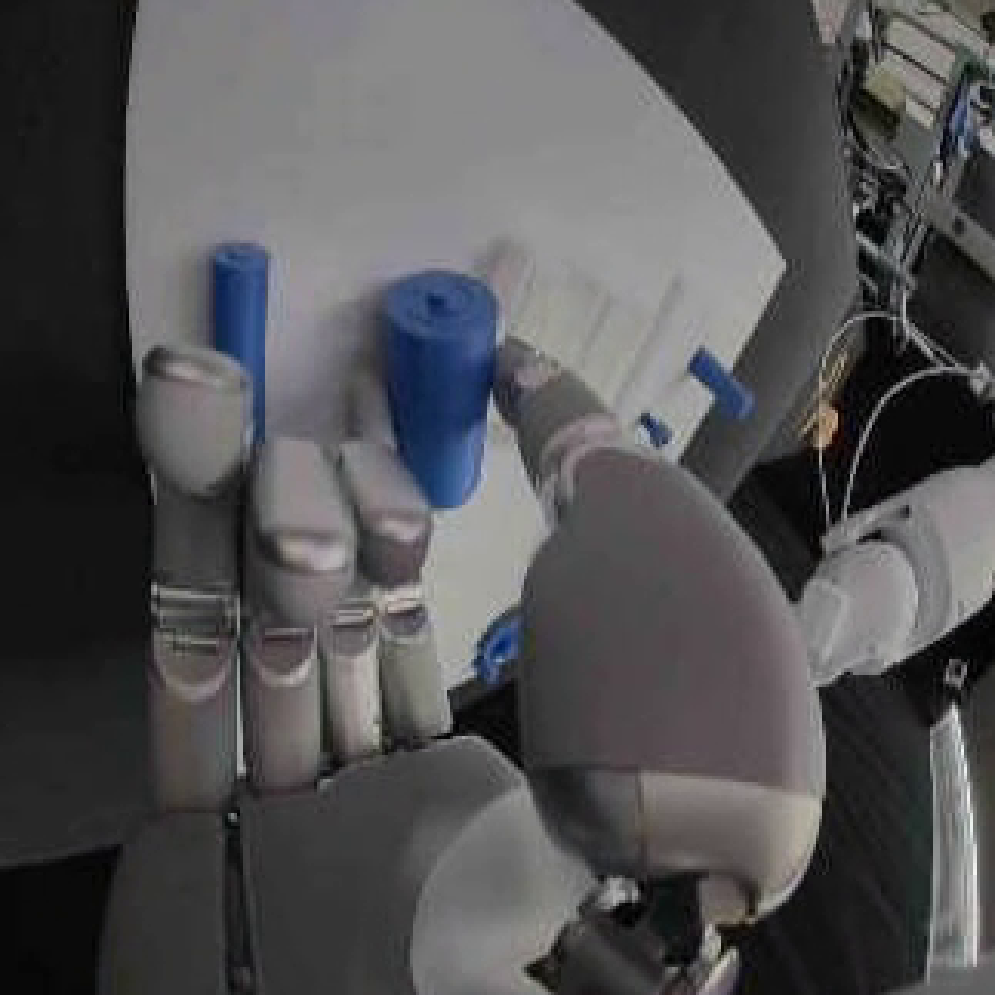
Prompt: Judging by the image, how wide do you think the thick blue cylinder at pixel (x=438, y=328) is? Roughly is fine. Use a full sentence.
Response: A grasp on the thick blue cylinder at pixel (x=438, y=328) requires a jaw opening of about 29mm.

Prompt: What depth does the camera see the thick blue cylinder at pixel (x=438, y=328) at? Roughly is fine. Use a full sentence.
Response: The estimated depth of the thick blue cylinder at pixel (x=438, y=328) from the camera is 107mm.

